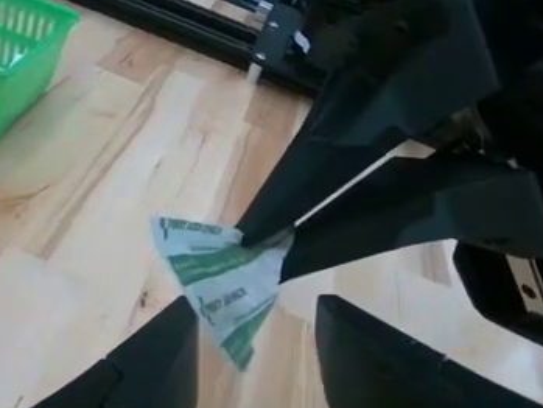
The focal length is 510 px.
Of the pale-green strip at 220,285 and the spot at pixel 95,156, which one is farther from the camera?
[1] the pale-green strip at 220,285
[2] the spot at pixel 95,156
[2] the spot at pixel 95,156

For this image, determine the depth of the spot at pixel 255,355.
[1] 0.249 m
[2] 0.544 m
[1] 0.249 m

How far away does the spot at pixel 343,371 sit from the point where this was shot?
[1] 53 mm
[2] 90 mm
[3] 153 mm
[2] 90 mm

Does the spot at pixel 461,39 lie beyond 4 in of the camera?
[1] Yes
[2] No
[1] Yes

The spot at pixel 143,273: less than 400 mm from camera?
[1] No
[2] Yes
[2] Yes

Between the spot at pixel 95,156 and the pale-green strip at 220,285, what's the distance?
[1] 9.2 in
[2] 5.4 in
[1] 9.2 in

